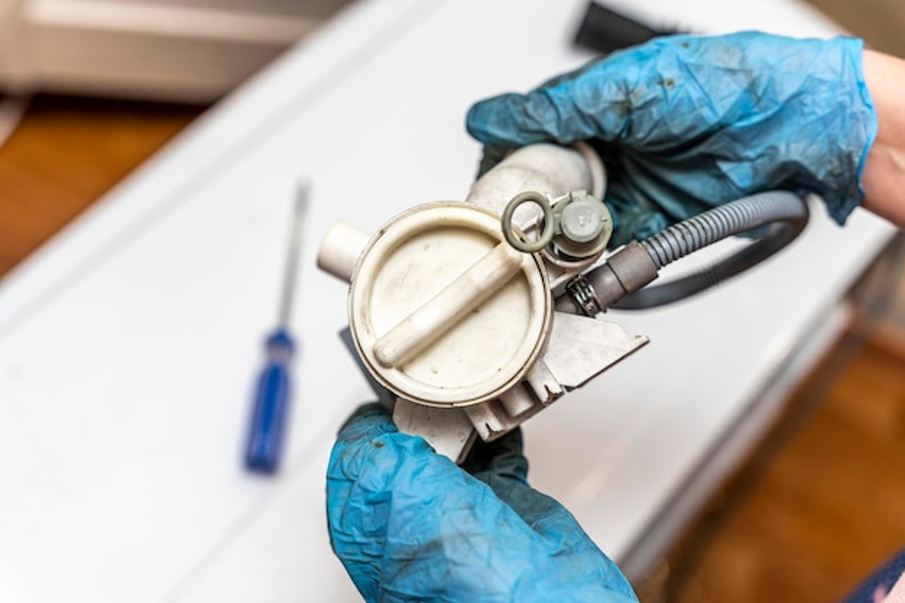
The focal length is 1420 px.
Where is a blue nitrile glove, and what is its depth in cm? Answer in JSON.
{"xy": [701, 125], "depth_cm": 62.3}
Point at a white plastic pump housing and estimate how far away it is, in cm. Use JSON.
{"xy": [472, 307], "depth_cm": 53.8}
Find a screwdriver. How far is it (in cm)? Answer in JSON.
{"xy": [276, 366], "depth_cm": 71.3}
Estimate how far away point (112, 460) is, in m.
0.688
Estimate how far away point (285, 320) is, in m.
0.732
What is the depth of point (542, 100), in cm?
62.0
